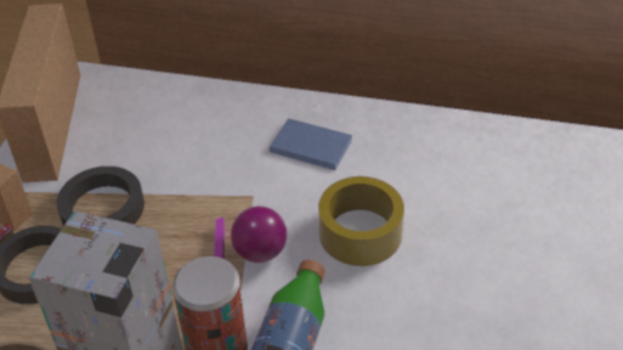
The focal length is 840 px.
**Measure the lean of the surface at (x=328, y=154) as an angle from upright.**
89°.

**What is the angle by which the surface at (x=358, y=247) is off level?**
90°.

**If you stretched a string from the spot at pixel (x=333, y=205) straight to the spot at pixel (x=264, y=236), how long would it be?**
11 cm.

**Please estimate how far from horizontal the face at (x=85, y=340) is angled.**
90°.

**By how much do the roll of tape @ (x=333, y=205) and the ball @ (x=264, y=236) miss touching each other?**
4 cm.

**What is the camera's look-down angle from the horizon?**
45°.

